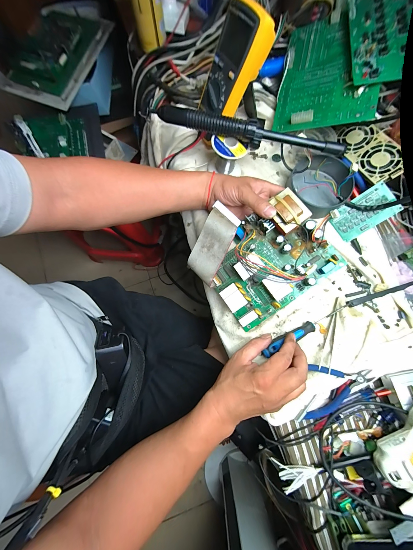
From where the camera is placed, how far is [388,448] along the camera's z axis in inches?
10.54

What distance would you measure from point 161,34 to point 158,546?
168.4cm

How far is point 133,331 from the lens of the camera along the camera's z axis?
42.6 centimetres

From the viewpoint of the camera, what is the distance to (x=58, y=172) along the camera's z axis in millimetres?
250

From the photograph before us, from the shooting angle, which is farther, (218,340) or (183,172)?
(218,340)

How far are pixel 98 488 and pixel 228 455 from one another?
778 millimetres

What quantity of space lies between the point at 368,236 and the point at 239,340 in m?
0.30

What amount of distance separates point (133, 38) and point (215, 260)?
58.7 centimetres

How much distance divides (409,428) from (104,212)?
0.51 metres

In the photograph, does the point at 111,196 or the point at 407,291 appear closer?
the point at 111,196

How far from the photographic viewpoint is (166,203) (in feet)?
1.09

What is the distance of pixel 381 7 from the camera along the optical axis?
331 mm

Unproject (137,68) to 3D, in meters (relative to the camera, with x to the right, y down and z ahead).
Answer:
(-0.163, -0.487, 0.481)

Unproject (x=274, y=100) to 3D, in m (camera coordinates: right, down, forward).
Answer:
(0.139, -0.357, 0.417)

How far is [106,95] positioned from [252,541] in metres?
1.34

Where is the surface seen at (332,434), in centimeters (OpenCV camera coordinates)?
(19.7, 24.8, 31.8)

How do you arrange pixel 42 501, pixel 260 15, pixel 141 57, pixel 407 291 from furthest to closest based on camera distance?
pixel 141 57 > pixel 407 291 > pixel 260 15 > pixel 42 501

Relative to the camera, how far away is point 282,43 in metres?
0.41

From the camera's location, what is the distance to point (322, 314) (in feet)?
1.13

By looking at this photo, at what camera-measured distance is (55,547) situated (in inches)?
8.31

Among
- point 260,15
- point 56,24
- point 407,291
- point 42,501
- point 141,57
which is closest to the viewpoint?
point 42,501

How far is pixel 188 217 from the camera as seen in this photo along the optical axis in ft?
1.35

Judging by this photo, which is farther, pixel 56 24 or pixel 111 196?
pixel 56 24
